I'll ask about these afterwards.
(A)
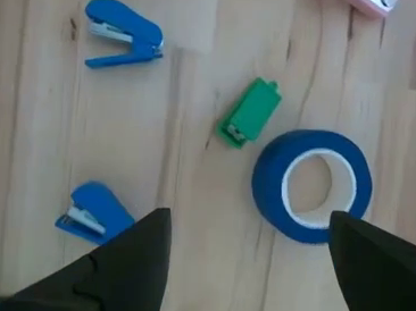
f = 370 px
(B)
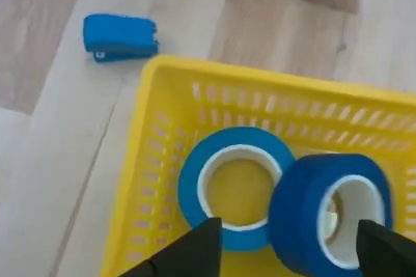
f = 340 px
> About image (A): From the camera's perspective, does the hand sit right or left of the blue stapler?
right
